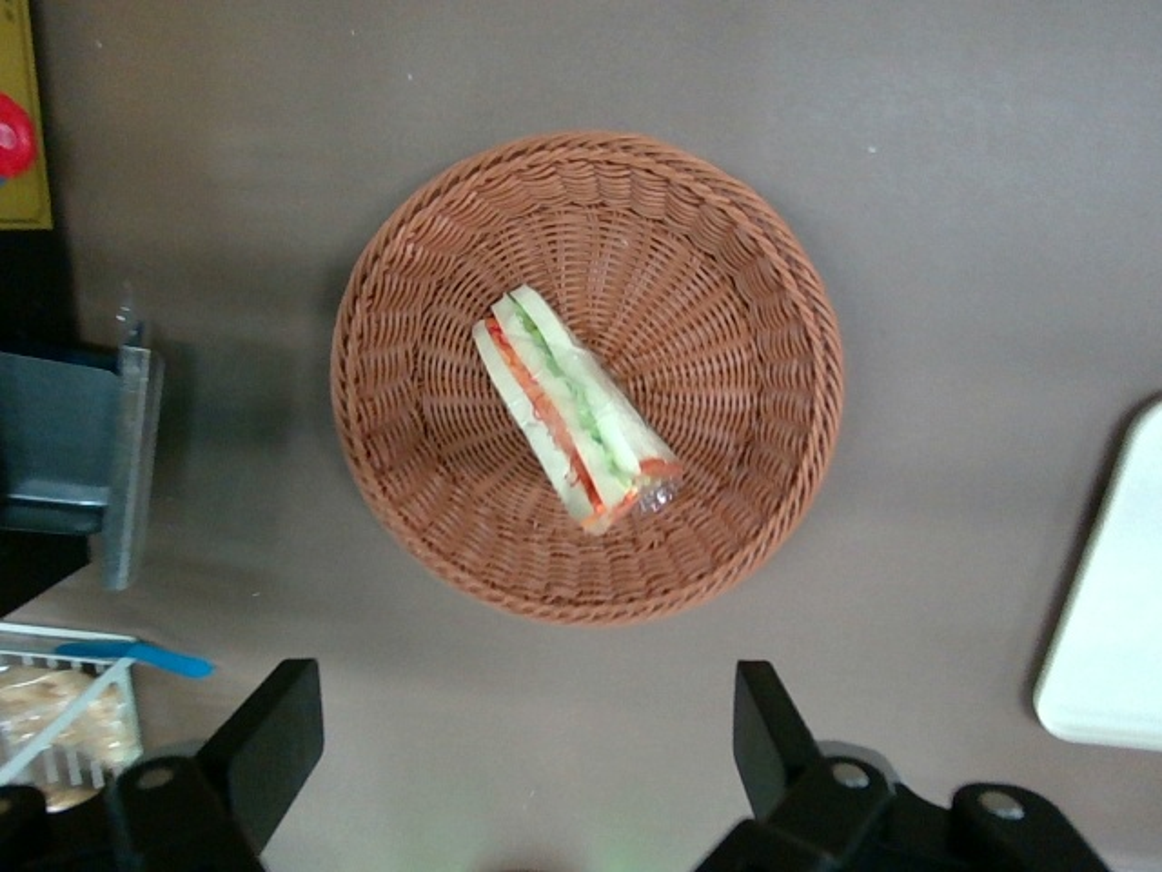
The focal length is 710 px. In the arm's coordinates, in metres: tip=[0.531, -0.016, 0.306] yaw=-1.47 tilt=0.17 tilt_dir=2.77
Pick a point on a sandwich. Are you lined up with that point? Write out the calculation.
Sandwich: at (571, 415)
Going straight down, the gripper lands at: (591, 419)
Offset right in the image: about -0.011 m
Offset up in the image: about 0.001 m
Image right, in the arm's axes = (cos(yaw), sin(yaw)) = (cos(-1.47), sin(-1.47)) = (0.101, -0.995)
Image up, in the arm's axes = (-sin(yaw), cos(yaw)) = (0.995, 0.101)
Move = offset right * image right + offset up * image up = -0.011 * (0.101, -0.995) + 0.001 * (0.995, 0.101) = (0.000, 0.011) m
Target = tip + move = (0.531, -0.016) + (0.000, 0.011) = (0.531, -0.005) m
Distance to move = sqrt(0.000^2 + 0.011^2) = 0.011 m
Lined up (within 0.02 m)? 0.011 < 0.02, so yes
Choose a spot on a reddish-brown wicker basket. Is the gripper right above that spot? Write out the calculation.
Reddish-brown wicker basket: at (763, 366)
Going straight down, the gripper lands at: (591, 419)
Offset right in the image: about 0.100 m
Offset up in the image: about 0.011 m
Image right, in the arm's axes = (cos(yaw), sin(yaw)) = (cos(-1.47), sin(-1.47)) = (0.101, -0.995)
Image up, in the arm's axes = (-sin(yaw), cos(yaw)) = (0.995, 0.101)
Move = offset right * image right + offset up * image up = 0.100 * (0.101, -0.995) + 0.011 * (0.995, 0.101) = (0.021, -0.098) m
Target = tip + move = (0.531, -0.016) + (0.021, -0.098) = (0.552, -0.114) m
Distance to move = sqrt(0.021^2 + (-0.098)^2) = 0.100 m
Lined up (within 0.02 m)? 0.100 >= 0.02, so no
